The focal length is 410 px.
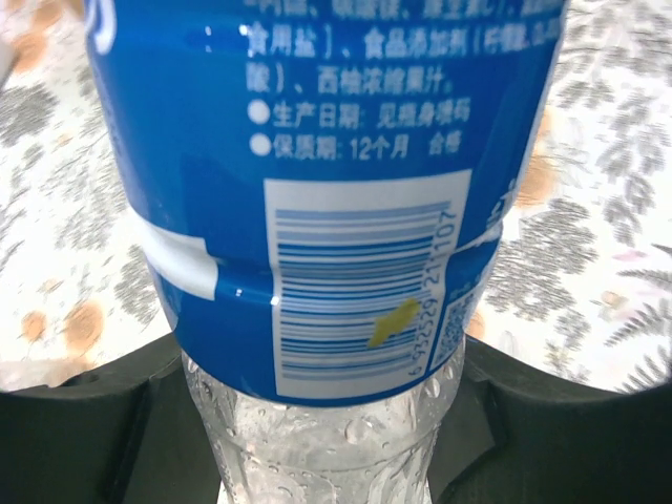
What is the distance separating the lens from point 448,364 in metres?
0.076

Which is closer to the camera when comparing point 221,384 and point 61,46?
point 221,384

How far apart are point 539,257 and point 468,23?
0.804ft

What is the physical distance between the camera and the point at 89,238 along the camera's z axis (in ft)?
0.974

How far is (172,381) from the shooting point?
0.082 metres

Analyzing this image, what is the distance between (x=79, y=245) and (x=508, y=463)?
0.314 m

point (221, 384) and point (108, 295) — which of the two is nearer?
point (221, 384)

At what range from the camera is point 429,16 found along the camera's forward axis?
0.121 feet

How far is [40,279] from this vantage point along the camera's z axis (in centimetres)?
29.4

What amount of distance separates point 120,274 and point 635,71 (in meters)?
0.378

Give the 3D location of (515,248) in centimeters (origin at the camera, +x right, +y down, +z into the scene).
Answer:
(11.7, -0.5, 25.6)

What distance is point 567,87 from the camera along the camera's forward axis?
0.908ft

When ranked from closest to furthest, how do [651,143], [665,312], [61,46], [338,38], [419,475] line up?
1. [338,38]
2. [419,475]
3. [665,312]
4. [651,143]
5. [61,46]

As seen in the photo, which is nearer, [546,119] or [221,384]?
[221,384]

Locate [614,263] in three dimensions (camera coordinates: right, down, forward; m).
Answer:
(0.173, 0.004, 0.246)

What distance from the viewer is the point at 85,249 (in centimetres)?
29.5

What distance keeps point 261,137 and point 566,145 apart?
0.285 m

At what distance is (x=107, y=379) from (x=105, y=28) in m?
0.059

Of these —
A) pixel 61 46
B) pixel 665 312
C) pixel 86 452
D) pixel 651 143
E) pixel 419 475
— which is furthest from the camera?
pixel 61 46

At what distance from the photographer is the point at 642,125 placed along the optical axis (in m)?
0.264

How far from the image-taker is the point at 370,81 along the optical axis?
3.9 centimetres

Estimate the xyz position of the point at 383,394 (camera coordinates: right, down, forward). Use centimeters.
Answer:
(0.9, 2.2, 6.6)

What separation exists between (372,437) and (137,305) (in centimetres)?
24.8
